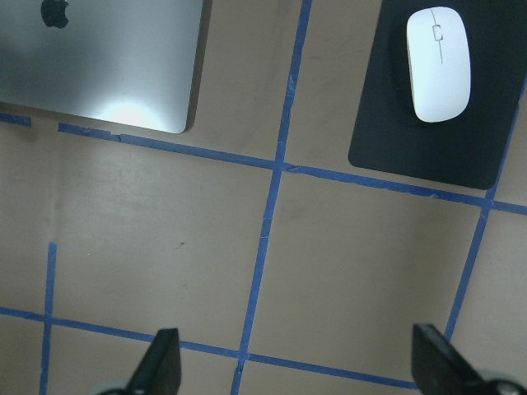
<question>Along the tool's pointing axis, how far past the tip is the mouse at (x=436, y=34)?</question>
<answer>Roughly 9 in.</answer>
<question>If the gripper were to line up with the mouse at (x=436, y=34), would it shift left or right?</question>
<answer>I'm going with right.</answer>
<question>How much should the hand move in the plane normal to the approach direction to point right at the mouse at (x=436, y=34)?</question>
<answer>Go 6 in right and 8 in up.</answer>
